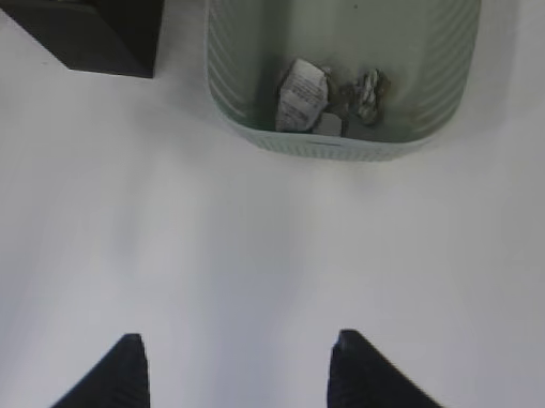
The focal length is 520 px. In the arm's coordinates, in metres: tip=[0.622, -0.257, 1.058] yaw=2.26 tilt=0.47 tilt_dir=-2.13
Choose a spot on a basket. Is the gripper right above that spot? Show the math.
Basket: at (420, 40)
Spot straight below the gripper: (286, 276)
Gap right in the picture ≈ 0.098 m
Gap up in the picture ≈ 0.172 m
Picture right, in the arm's axes = (cos(yaw), sin(yaw)) = (cos(2.26), sin(2.26)) = (-0.636, 0.772)
Picture up, in the arm's axes = (-sin(yaw), cos(yaw)) = (-0.772, -0.636)
Move = gap right × picture right + gap up × picture up = 0.098 × (-0.636, 0.772) + 0.172 × (-0.772, -0.636) = (-0.195, -0.034) m
Goal = tip + move = (0.622, -0.257) + (-0.195, -0.034) = (0.427, -0.291) m
Length of the move = √((-0.195)² + (-0.034)²) = 0.198 m
Lined up (within 0.02 m)? 0.198 ≥ 0.02, so no
